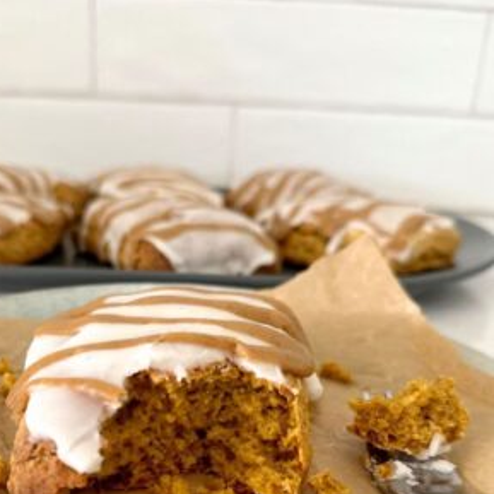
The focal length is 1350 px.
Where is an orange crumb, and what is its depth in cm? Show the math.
Pixel: (411, 416)
Opposite edges: (347, 428), (465, 409)
Span in pixels = sqrt((465 - 347)^2 + (428 - 409)^2) = 120 px
True span ≈ 3.4 cm
Distance = focal length * true span / span in pixels = 1350 * 3.4 / 120 = 38.2 cm
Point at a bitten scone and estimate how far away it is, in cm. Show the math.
Pixel: (164, 400)
Opposite edges: (14, 414), (318, 383)
Span in pixels = sqrt((318 - 14)^2 + (414 - 383)^2) = 306 px
True span ≈ 8.5 cm
Distance = focal length * true span / span in pixels = 1350 * 8.5 / 306 = 37.5 cm
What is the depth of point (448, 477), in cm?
36.9
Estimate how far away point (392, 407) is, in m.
0.382
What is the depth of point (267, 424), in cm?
37.7
